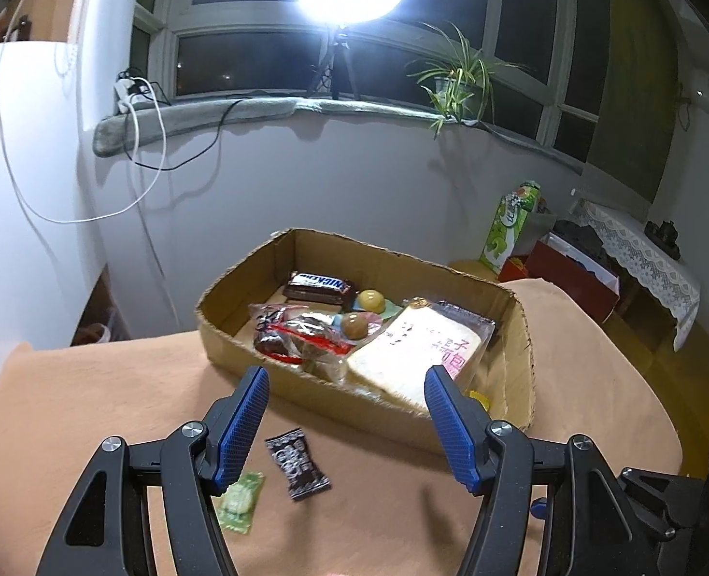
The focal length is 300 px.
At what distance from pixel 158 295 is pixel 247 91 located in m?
0.950

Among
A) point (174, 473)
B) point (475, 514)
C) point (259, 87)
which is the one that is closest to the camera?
point (174, 473)

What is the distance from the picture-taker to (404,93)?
1229 millimetres

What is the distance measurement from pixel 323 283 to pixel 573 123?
89.69 inches

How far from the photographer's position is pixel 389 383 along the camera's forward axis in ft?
0.665

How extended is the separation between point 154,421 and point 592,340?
52.2 cm

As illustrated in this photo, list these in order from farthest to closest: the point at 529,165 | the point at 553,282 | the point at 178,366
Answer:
the point at 529,165, the point at 553,282, the point at 178,366

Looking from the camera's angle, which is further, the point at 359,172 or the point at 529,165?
the point at 529,165

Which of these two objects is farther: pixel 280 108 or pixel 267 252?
pixel 280 108

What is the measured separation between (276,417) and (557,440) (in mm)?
257

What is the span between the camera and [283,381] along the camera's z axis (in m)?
0.190

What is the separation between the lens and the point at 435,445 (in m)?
0.185

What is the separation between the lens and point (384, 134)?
0.596m

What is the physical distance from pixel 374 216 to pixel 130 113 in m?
0.608

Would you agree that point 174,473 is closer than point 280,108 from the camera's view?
Yes

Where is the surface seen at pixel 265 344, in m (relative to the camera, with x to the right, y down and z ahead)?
(-0.068, 0.043, 0.217)

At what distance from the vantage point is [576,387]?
0.257m

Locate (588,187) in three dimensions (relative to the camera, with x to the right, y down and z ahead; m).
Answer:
(0.954, -0.412, 0.881)

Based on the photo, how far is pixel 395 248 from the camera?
804 mm

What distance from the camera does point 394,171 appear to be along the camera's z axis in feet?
2.170

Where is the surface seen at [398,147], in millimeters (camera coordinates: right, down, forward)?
(102, -324, 624)

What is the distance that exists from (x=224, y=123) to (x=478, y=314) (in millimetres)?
540

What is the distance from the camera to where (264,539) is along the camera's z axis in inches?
5.16
